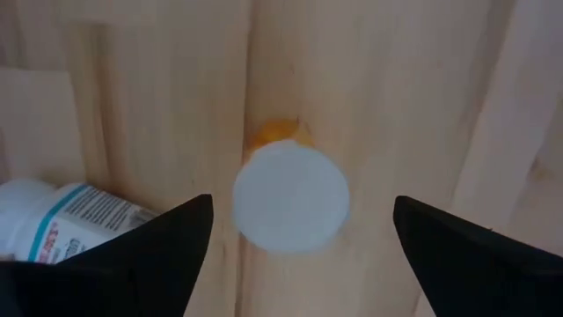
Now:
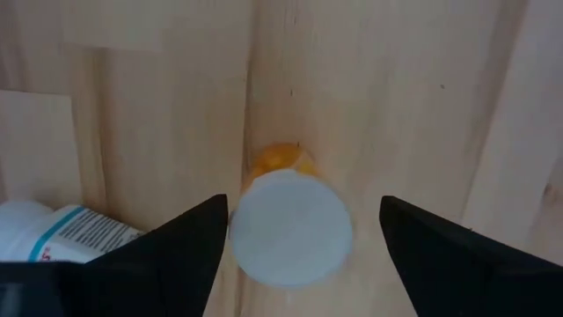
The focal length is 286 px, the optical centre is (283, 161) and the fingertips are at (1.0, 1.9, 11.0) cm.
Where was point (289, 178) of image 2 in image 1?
[288, 149]
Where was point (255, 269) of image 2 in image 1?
[255, 235]
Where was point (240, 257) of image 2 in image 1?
[241, 224]
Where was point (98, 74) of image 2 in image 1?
[97, 50]
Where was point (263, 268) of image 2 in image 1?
[262, 234]
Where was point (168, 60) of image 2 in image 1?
[167, 35]
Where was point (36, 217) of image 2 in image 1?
[39, 196]
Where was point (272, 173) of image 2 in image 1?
[271, 144]
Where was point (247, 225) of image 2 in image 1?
[247, 196]
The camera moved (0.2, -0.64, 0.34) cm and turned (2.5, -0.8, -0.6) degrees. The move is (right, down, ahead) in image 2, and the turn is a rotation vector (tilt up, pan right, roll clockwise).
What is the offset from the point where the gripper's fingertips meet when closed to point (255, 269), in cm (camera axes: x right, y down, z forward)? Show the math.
In image 1: (255, 235)
Lens distortion: small
Without the rotation = (255, 235) rotated by (-2.5, 0.8, 0.6) degrees = (258, 248)
Shift in y = 248 − 269 = -21 px
Pixels from centre = 248 − 161 = 87 px
Depth = (focal length × move down − pixels from centre × move ahead) ÷ shift = (286 × (-0.64) − 87 × 0.34) ÷ (-21) = (-183.04 − 29.58) ÷ (-21) = -212.62 ÷ (-21) = 10.1 cm
Right of the camera = (x − centre x) × depth ÷ focal length = (255 − 283) × 10.1 ÷ 286 = -1.0 cm
Down from the camera = (y − centre y) × depth ÷ focal length = (269 − 161) × 10.1 ÷ 286 = 3.8 cm
Offset = (right, down, depth) − fingertips = (-1.0, 3.8, 10.1) − (1.0, 1.9, 11.0) = (-2.0, 1.9, -0.9) cm
Is that point where the fingertips would close? maybe
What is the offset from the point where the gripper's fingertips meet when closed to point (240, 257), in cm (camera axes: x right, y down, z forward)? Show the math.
In image 1: (241, 224)
Lens distortion: small
Without the rotation = (241, 224) rotated by (-2.5, 0.8, 0.6) degrees = (244, 237)
Shift in y = 237 − 257 = -20 px
Pixels from centre = 237 − 161 = 76 px
Depth = (focal length × move down − pixels from centre × move ahead) ÷ shift = (286 × (-0.64) − 76 × 0.34) ÷ (-20) = (-183.04 − 25.84) ÷ (-20) = -208.88 ÷ (-20) = 10.4 cm
Right of the camera = (x − centre x) × depth ÷ focal length = (240 − 283) × 10.4 ÷ 286 = -1.6 cm
Down from the camera = (y − centre y) × depth ÷ focal length = (257 − 161) × 10.4 ÷ 286 = 3.5 cm
Offset = (right, down, depth) − fingertips = (-1.6, 3.5, 10.4) − (1.0, 1.9, 11.0) = (-2.6, 1.6, -0.6) cm
Is that point where the fingertips would close? maybe
